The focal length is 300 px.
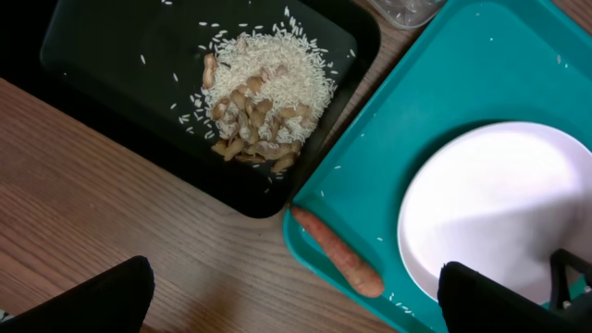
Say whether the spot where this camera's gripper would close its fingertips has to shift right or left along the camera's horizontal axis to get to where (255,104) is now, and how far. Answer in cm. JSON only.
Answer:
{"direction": "left", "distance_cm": 3.4}

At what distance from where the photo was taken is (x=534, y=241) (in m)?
0.289

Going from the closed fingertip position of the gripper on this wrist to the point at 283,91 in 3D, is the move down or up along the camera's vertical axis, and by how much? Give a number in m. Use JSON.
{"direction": "up", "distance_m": 0.097}

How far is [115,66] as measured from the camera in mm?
268

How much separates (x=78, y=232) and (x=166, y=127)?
0.152 m

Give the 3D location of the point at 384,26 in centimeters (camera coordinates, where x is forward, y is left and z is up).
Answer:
(25.6, -7.5, 12.0)

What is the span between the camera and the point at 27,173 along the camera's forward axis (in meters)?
0.296

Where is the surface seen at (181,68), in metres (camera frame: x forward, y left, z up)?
(0.266, 0.103, 0.087)

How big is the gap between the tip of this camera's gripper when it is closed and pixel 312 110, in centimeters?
19.1

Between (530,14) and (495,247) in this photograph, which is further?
(495,247)

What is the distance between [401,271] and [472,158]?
130 millimetres

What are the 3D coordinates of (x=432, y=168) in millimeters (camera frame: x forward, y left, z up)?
(275, -124, -2)

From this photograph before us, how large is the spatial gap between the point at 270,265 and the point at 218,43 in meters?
0.220

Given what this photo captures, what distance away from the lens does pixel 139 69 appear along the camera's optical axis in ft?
0.878

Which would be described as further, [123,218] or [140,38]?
[123,218]

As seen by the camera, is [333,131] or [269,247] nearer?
[333,131]

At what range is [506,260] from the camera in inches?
11.60

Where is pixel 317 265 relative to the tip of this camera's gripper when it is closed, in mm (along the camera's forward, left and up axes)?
(197, -21, -63)

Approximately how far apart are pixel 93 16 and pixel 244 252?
25.7 centimetres

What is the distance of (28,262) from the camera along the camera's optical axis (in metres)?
0.318

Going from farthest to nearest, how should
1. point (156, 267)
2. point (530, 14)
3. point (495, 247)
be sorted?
point (156, 267) > point (495, 247) > point (530, 14)

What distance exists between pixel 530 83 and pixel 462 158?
0.281ft

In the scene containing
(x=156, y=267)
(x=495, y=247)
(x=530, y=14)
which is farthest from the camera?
(x=156, y=267)

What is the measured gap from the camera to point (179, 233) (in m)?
0.306

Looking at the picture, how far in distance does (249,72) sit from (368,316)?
0.276 metres

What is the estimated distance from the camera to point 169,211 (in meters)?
0.301

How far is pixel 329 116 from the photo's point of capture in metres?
0.259
